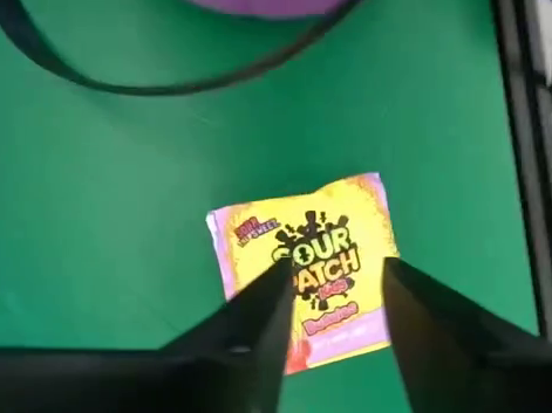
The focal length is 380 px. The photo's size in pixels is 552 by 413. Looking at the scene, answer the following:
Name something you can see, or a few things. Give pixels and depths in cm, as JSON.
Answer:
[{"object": "yellow candy packet", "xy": [305, 259], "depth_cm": 16.2}]

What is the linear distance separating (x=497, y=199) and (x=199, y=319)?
149 millimetres

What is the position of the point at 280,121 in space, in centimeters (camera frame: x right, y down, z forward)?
(0.2, -3.8, 17.0)

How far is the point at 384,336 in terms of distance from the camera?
16.7cm

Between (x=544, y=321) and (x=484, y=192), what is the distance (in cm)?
7.0

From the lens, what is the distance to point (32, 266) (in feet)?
0.540

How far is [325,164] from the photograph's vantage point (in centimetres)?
17.1

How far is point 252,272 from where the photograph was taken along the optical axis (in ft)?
0.530

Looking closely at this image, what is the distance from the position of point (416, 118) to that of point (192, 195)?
10.8 centimetres

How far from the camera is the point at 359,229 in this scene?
0.164m

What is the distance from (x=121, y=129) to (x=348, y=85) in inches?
4.02

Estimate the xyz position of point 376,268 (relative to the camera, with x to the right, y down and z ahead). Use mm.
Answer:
(44, 27, 165)

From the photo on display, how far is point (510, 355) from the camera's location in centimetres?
5.4

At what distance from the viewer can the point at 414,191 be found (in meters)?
0.174

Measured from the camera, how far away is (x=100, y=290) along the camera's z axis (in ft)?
0.545
